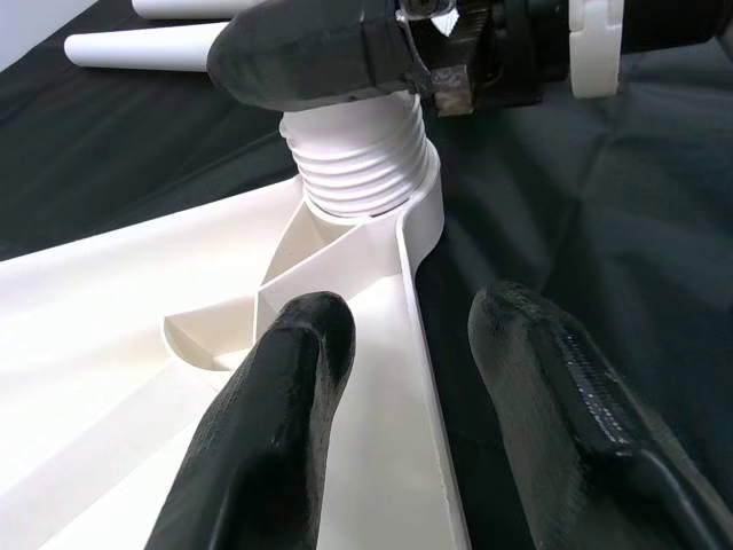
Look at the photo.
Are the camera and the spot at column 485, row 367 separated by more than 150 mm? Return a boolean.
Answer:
False
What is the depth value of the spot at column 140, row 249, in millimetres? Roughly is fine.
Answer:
207 mm.
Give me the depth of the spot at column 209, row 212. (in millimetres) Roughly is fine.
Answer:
201 mm.
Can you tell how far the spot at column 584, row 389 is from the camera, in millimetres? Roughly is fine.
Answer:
62 mm.
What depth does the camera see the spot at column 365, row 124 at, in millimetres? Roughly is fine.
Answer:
151 mm.
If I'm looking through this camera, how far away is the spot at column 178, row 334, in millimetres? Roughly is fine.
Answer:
176 mm.
